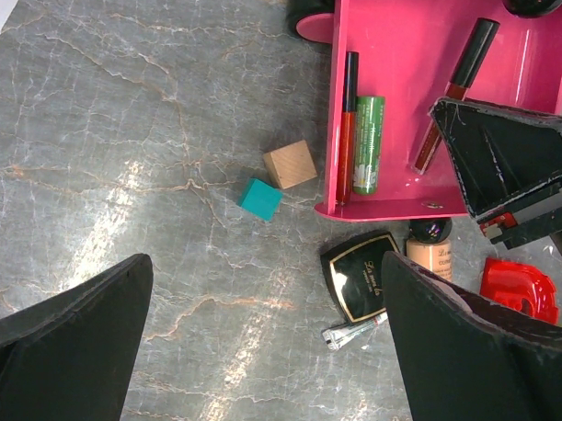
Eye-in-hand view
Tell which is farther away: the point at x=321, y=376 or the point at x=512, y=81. point at x=321, y=376
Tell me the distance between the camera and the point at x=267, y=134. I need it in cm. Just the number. 32.6
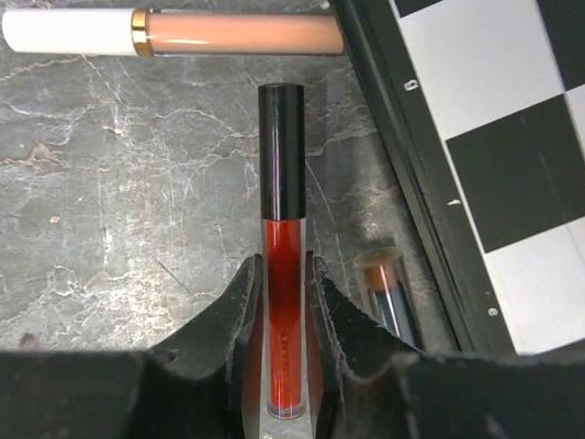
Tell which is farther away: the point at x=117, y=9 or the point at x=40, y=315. point at x=40, y=315
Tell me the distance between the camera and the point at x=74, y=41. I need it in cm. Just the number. 14.1
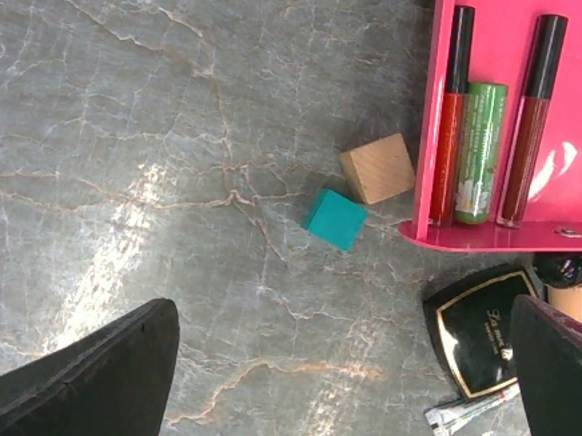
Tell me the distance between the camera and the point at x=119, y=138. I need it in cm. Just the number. 31.1
